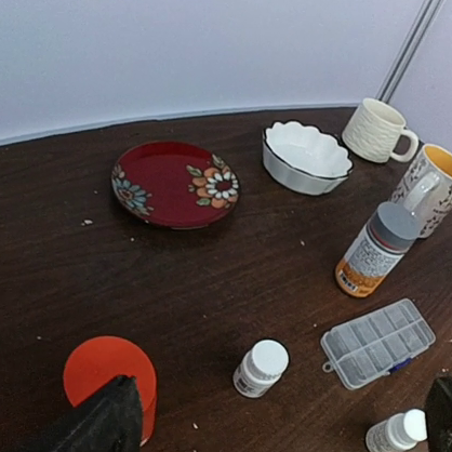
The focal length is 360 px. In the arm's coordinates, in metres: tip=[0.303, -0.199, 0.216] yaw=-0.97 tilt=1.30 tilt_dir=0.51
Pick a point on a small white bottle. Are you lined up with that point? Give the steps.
Small white bottle: at (263, 367)
Spot straight below the gripper: below the image
Gap right in the image ≈ 0.030 m
Gap up in the image ≈ 0.081 m
Image right, in the arm's axes = (cos(yaw), sin(yaw)) = (cos(-0.97), sin(-0.97)) = (0.565, -0.825)
Image up, in the arm's axes = (-sin(yaw), cos(yaw)) = (0.825, 0.565)
Move = gap right × image right + gap up × image up = 0.030 × (0.565, -0.825) + 0.081 × (0.825, 0.565) = (0.084, 0.021) m
Goal = tip + move = (0.303, -0.199) + (0.084, 0.021) = (0.387, -0.178) m
Distance to move = √(0.084² + 0.021²) = 0.087 m
Lined up (within 0.02 m)? 0.087 ≥ 0.02, so no
